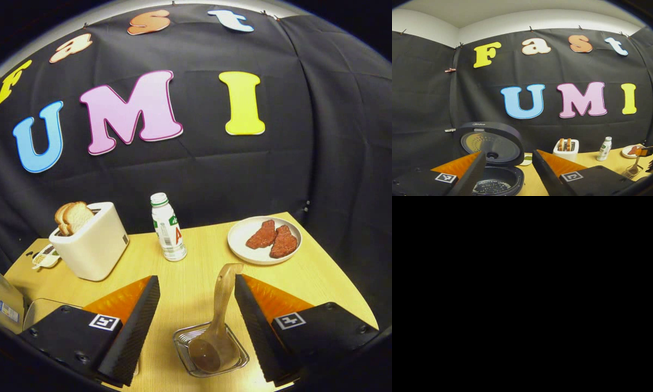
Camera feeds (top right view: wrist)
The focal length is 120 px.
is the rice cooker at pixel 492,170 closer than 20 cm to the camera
no
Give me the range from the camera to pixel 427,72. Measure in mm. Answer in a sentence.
In camera coordinates, pixel 427,72 has a depth of 794 mm.
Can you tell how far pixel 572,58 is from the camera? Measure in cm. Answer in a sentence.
The z-distance from the camera to pixel 572,58 is 81.8 cm.
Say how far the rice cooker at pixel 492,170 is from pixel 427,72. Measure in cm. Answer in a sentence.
The rice cooker at pixel 492,170 and pixel 427,72 are 101.8 cm apart.
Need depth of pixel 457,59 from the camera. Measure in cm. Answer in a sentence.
Pixel 457,59 lies at roughly 109.4 cm from the camera.
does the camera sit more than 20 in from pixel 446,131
yes
